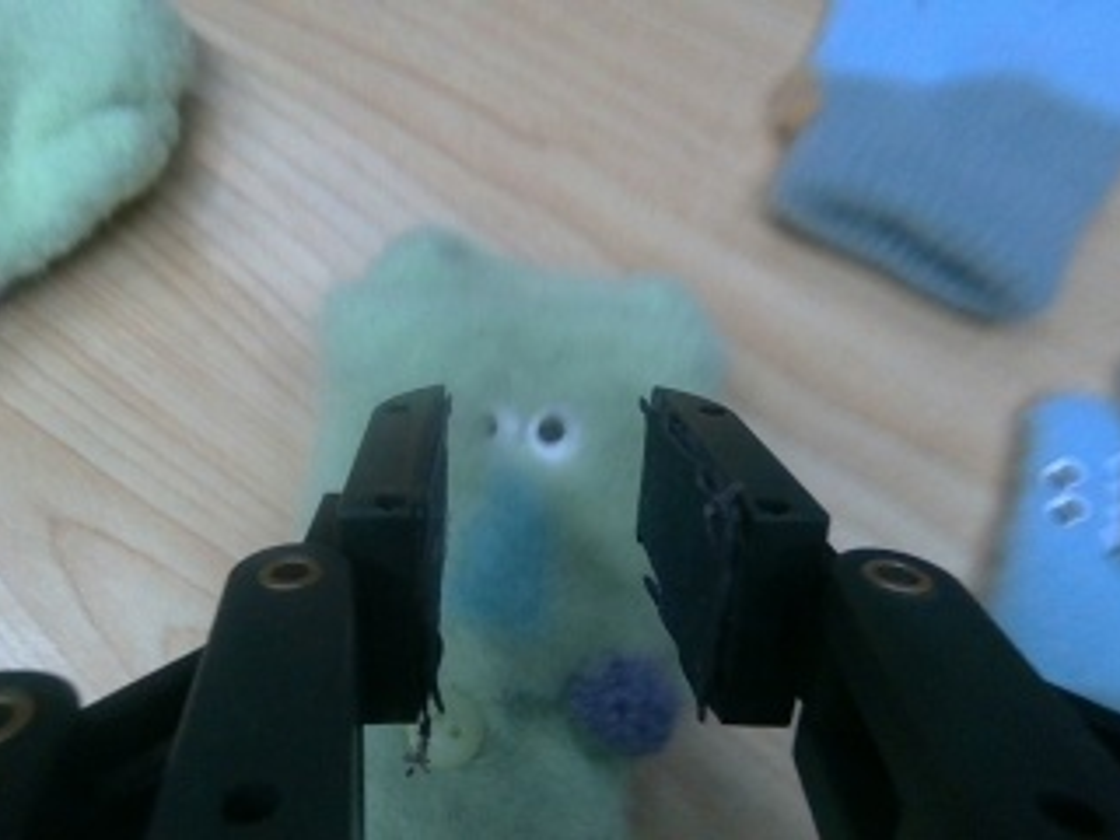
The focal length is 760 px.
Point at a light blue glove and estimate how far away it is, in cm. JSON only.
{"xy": [995, 96], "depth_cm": 16.8}
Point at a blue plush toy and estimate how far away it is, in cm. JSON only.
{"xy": [547, 348], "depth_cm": 11.4}
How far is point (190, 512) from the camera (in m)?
0.140
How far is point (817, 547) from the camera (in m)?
0.067
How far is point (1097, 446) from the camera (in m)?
0.141
